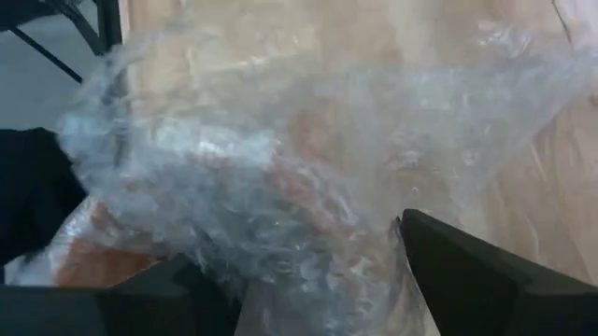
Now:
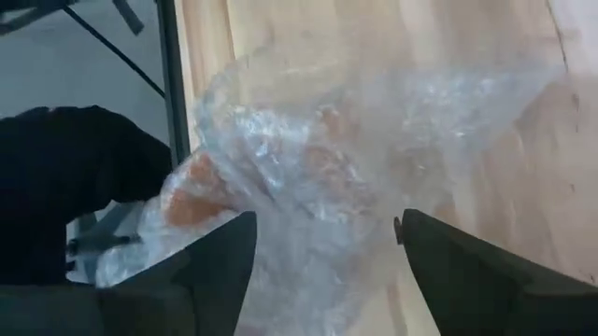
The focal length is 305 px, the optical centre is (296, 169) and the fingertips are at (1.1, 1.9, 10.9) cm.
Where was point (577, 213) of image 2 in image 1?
out of view
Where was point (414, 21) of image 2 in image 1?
[398, 21]
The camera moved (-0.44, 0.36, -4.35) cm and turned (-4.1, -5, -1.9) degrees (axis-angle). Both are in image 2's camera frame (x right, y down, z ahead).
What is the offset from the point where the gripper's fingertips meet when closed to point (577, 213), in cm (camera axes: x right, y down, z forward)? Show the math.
Same point in image 1: out of view, so can't triangulate
Depth by eye ≈ 16.3 cm
Right of the camera ≈ 15.3 cm
Down from the camera ≈ 2.4 cm
From the fingertips = (right, down, depth) - fingertips = (15.3, 2.4, 16.3) - (1.1, 1.9, 10.9) = (14.2, 0.5, 5.4) cm
Is that point where the fingertips would close? no
